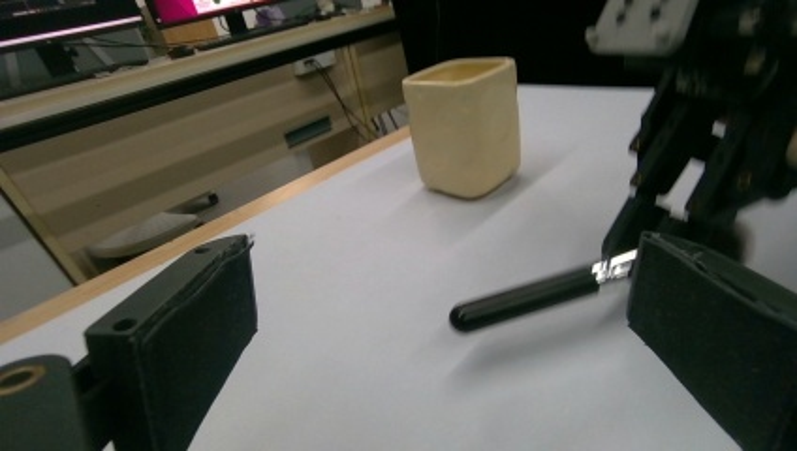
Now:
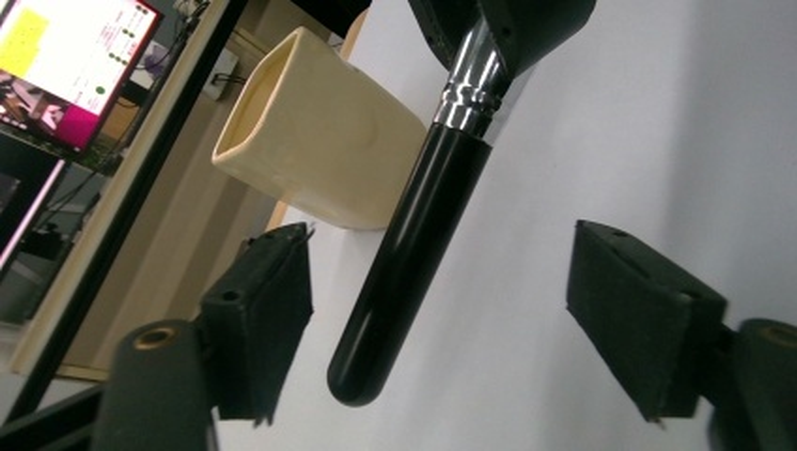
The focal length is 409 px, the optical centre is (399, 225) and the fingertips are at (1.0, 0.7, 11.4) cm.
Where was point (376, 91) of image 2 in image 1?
[516, 118]
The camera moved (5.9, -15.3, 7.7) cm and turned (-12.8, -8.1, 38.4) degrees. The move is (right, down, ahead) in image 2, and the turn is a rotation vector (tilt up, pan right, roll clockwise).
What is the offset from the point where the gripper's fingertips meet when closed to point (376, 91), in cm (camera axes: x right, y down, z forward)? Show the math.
In image 1: (516, 118)
Lens distortion: small
Corrected for the turn = (516, 118) rotated by (12.8, 8.1, -38.4) degrees = (453, -67)
Disparity in y = -67 - 91 = -158 px
Pixels from centre = -67 - 225 = -292 px
Depth = (focal length · move down - pixels from centre · move ahead) / disparity = (409 · (-15.3) - (-292) · 7.7) / (-158) = (-6257.7 - (-2248.4)) / (-158) = -4009.3 / (-158) = 25.4 cm
Right of the camera = (x - centre x) · depth / focal length = (376 - 399) · 25.4 / 409 = -1.4 cm
Down from the camera = (y - centre y) · depth / focal length = (91 - 225) · 25.4 / 409 = -8.3 cm
From the fingertips = (right, down, depth) - fingertips = (-1.4, -8.3, 25.4) - (1.0, 0.7, 11.4) = (-2.4, -9.0, 14.0) cm
If I closed now, would that point be between the fingertips? no
